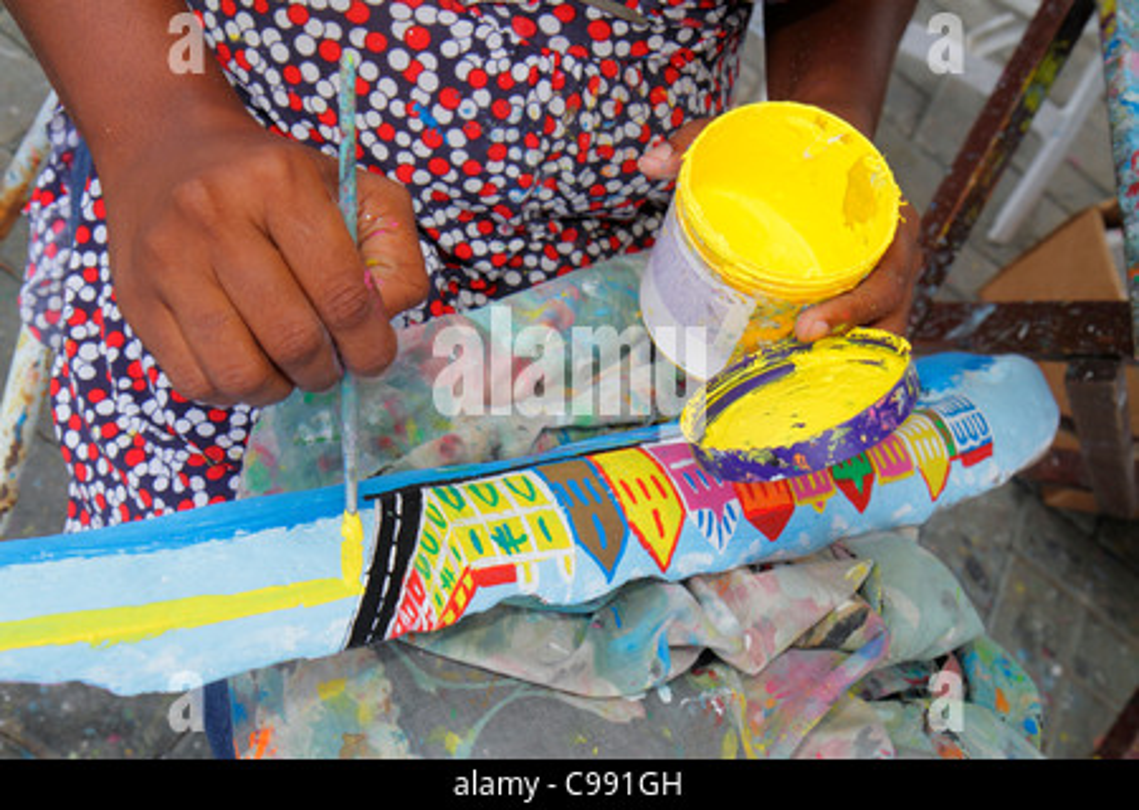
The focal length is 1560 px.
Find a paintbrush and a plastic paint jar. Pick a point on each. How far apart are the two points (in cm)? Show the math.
Paintbrush: pixel (350, 224), depth ≈ 47.2 cm
Plastic paint jar: pixel (763, 231), depth ≈ 57.1 cm
Offset across the image ≈ 13.8 cm
Depth offset = 57.1 - 47.2 = 9.9 cm
Straight-line distance = sqrt(offset across the image^2 + depth offset^2) = sqrt(13.8^2 + 9.9^2) = 17.0 cm
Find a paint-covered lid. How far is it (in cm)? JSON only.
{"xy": [801, 406], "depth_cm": 52.6}
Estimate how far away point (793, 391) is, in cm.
52.5
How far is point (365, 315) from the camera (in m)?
0.468
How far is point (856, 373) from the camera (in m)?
0.527
